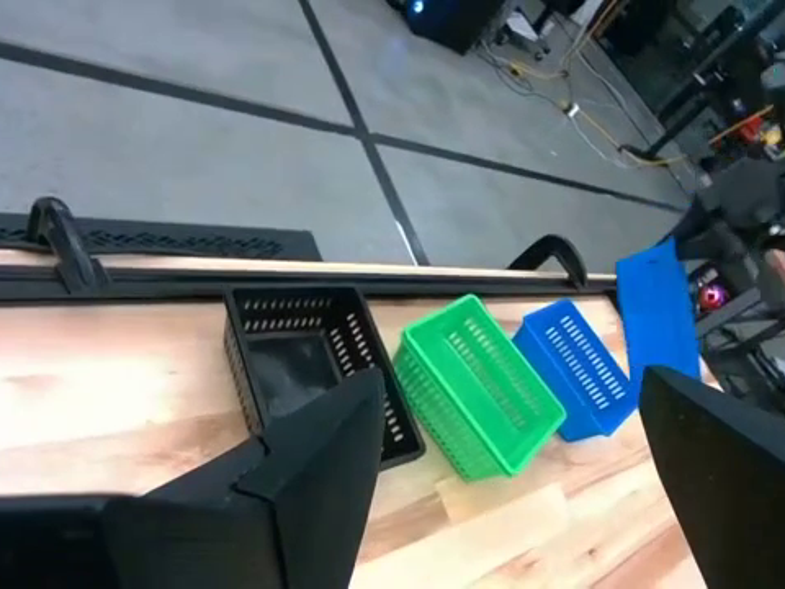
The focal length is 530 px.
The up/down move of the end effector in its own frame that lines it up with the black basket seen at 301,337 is 12.8 centimeters down.
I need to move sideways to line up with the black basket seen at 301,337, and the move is 14.9 centimeters to the left.
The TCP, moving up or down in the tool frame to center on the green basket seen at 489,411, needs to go 23.6 centimeters down.
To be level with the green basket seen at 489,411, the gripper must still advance 37.2 centimeters.
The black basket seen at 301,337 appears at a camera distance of 44.8 centimeters.
